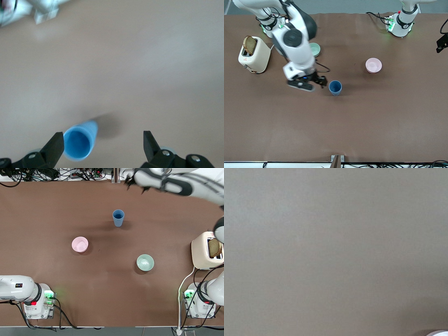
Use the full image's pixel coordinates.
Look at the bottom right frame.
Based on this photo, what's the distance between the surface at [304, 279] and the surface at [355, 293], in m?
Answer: The distance is about 0.106 metres.
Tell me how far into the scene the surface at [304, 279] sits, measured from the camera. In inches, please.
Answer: 24.7 inches.
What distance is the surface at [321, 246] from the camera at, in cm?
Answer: About 62.3 centimetres.
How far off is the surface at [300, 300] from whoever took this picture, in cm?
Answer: Depth: 63.0 centimetres.
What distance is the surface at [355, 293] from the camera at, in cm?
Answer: Depth: 62.7 centimetres.
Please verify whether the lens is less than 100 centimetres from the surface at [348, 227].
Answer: yes
